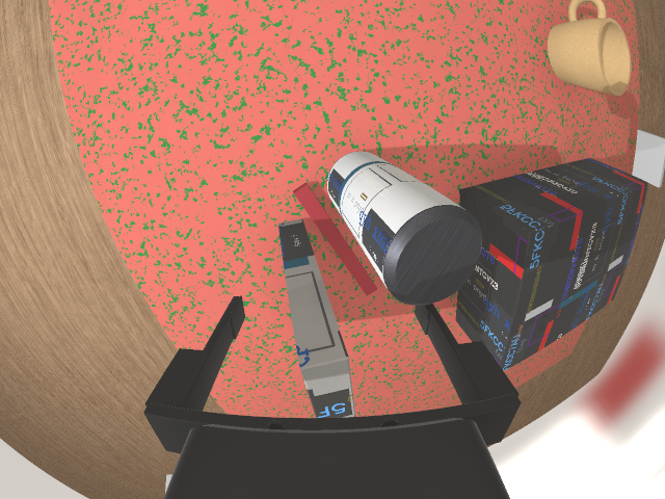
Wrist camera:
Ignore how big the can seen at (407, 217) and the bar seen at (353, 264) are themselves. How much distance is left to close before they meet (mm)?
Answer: 9
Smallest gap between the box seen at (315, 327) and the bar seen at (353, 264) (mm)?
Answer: 7
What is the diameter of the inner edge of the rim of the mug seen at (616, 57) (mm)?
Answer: 72
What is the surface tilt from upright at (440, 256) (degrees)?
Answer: 90
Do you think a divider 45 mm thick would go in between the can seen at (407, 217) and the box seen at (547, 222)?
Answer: Yep
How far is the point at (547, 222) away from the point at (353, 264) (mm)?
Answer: 171
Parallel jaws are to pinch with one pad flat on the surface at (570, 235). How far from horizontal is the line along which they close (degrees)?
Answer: 90
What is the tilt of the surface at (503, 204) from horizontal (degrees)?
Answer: 90
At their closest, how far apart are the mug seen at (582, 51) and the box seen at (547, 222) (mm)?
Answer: 94
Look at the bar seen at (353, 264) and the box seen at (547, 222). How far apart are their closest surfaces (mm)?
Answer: 98
